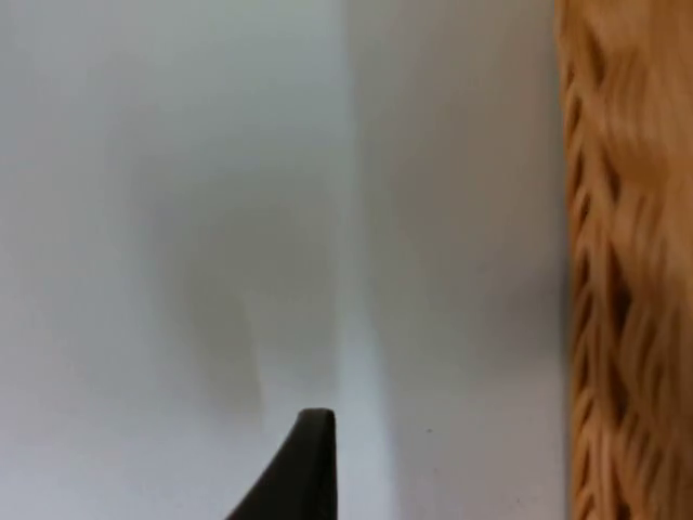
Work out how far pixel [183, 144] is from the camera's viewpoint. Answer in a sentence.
It's 12.1 cm away.
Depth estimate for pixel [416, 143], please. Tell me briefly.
Depth: 13.6 cm.
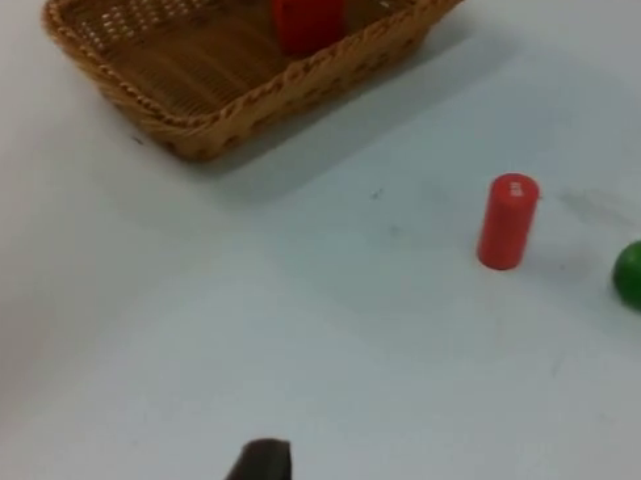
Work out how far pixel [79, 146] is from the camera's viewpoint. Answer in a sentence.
It's 58.6 cm away.
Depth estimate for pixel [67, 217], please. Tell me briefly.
Depth: 53.8 cm.
